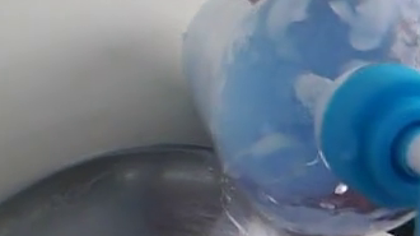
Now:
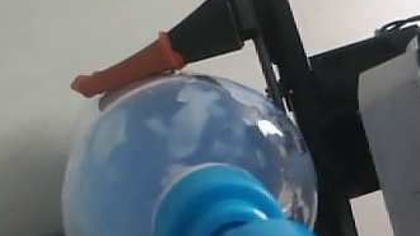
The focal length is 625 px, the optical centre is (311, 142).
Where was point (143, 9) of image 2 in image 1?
out of view
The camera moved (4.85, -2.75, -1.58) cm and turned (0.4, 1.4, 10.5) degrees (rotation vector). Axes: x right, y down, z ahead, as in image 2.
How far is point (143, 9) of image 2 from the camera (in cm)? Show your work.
In image 1: out of view, so can't triangulate
Depth by eye: about 40.8 cm
